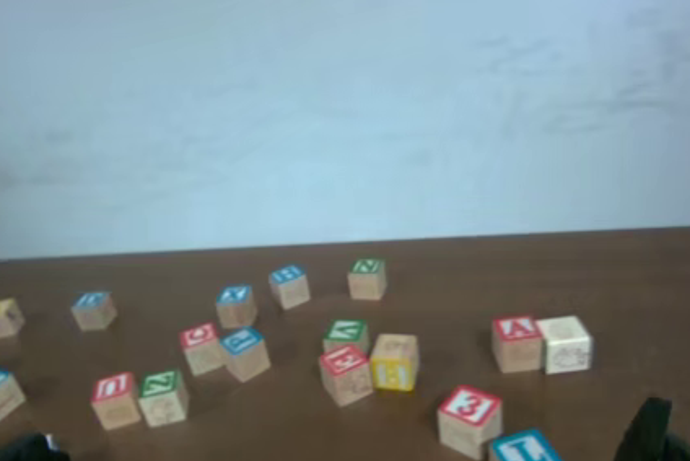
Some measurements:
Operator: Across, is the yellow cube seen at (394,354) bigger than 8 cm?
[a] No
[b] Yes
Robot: [a]
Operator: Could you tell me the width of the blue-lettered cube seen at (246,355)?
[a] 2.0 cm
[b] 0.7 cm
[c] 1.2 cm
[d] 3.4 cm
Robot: [d]
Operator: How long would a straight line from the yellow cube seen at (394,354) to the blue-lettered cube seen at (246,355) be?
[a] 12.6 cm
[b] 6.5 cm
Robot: [a]
